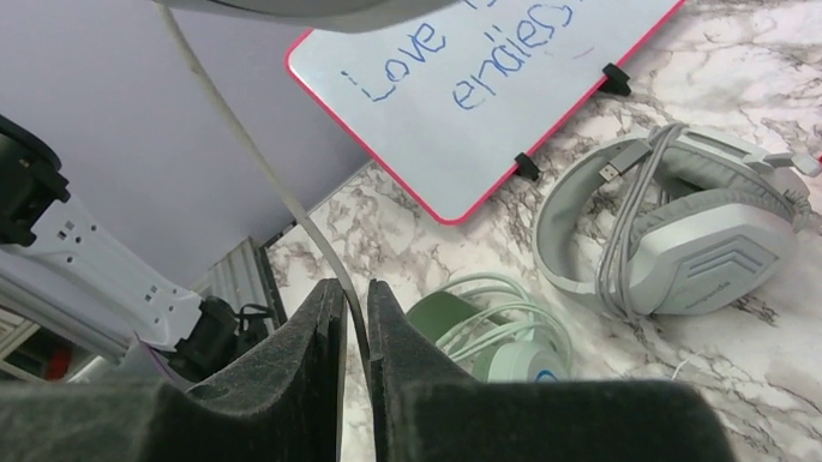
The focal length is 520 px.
Could a parallel gripper set to 14 cm close around the grey-white headphones near <691, 253>? True or false?
Answer: false
Measure the grey-white headphones near <691, 253> to the whiteboard near <451, 88>, straight line.
Answer: Looks like 34.4 cm.
Of the two, the grey-white headphones near <691, 253> and the whiteboard near <451, 88>, which one is farther back?
Answer: The whiteboard is the more distant one.
